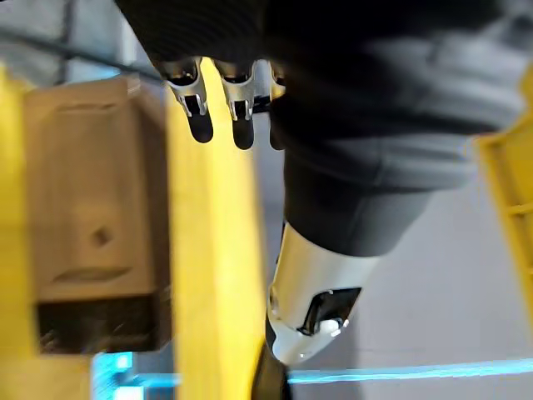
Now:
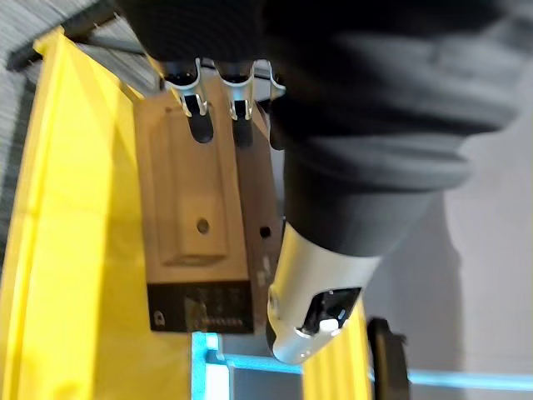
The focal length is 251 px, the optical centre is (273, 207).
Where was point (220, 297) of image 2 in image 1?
[121, 314]
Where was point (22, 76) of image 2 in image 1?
out of view
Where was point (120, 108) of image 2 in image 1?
[5, 99]
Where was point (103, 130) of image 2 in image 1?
out of view
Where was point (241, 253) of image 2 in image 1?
[146, 265]
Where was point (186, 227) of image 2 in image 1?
[83, 238]
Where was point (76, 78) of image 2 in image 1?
out of view
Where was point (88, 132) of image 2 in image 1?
out of view
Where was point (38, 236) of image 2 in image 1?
out of view
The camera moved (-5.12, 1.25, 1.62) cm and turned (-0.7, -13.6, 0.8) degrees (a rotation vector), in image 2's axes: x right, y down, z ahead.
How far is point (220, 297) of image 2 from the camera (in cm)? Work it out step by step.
Match in image 1: (121, 314)
Lens distortion: small
Without the rotation = (121, 314) rotated by (0.7, 13.6, -0.8) degrees = (195, 301)
Disparity in x = 195 - 220 = -25 px
Pixels from centre = 195 - 273 = -78 px
Depth = (focal length * move right - pixels from centre * move ahead) / disparity = (251 * (-5.12) - (-78) * 1.62) / (-25) = (-1285.12 - (-126.36)) / (-25) = -1158.76 / (-25) = 46.4 cm
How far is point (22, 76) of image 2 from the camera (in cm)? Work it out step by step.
Match in image 1: out of view, so can't triangulate
Depth: about 53.9 cm
